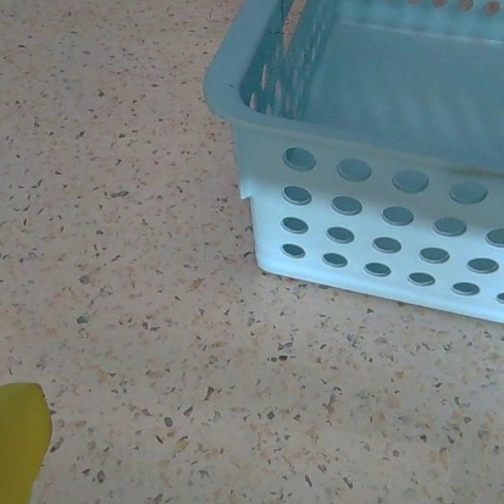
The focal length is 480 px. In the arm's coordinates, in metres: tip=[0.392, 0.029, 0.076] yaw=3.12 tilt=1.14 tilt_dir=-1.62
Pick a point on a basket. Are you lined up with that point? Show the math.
Basket: pixel (432, 253)
Spot straight below the gripper: (273, 481)
Error right in the image ≈ 0.048 m
Error up in the image ≈ 0.055 m
Image right, in the arm's axes = (cos(yaw), sin(yaw)) = (cos(3.12), sin(3.12)) = (-1.000, 0.022)
Image up, in the arm's axes = (-sin(yaw), cos(yaw)) = (-0.022, -1.000)
Move = error right × image right + error up × image up = 0.048 × (-1.000, 0.022) + 0.055 × (-0.022, -1.000) = (-0.049, -0.054) m
Goal = tip + move = (0.392, 0.029) + (-0.049, -0.054) = (0.343, -0.025) m
Length of the move = √((-0.049)² + (-0.054)²) = 0.073 m
Lined up (within 0.02 m)? 0.073 ≥ 0.02, so no
